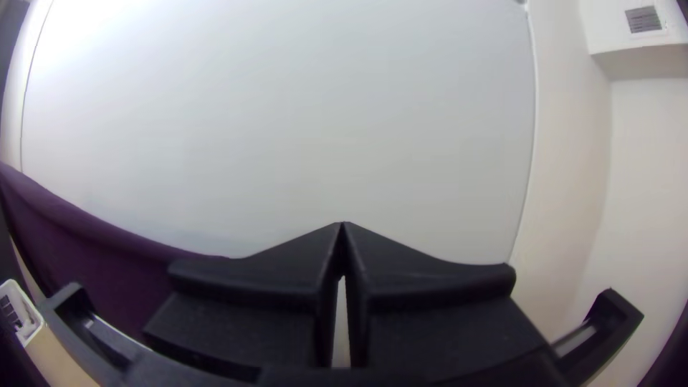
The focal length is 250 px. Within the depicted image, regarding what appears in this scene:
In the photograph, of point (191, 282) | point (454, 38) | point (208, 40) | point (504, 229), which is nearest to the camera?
point (191, 282)

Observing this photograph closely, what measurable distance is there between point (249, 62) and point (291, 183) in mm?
258

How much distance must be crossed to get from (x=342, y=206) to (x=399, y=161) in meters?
0.152

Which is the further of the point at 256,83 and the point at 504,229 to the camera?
the point at 504,229

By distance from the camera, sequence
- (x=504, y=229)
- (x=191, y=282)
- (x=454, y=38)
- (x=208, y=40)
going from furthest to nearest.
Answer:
1. (x=504, y=229)
2. (x=454, y=38)
3. (x=208, y=40)
4. (x=191, y=282)

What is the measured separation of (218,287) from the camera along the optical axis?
0.036 meters

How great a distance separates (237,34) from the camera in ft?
1.396

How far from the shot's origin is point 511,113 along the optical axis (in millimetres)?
566

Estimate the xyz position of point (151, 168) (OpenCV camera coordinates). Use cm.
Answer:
(-41.4, 1.0, 41.0)

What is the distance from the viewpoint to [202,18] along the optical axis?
0.404m

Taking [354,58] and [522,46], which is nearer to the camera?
[354,58]

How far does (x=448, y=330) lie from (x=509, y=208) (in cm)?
72.7

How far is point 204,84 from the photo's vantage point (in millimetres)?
422

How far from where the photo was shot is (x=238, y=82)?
0.436 metres

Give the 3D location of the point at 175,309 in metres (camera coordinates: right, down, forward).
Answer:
(-0.032, 0.028, 0.033)

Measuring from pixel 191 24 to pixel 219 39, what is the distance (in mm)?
90

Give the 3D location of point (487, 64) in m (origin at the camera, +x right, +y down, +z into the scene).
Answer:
(0.384, -0.266, 0.542)

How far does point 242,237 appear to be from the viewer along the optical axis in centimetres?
46.3

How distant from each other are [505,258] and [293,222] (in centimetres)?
64.4

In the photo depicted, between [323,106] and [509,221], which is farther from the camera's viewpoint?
[509,221]

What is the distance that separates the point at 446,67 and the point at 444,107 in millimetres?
99

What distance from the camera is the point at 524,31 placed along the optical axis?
0.562m

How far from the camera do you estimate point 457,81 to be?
1.725 feet
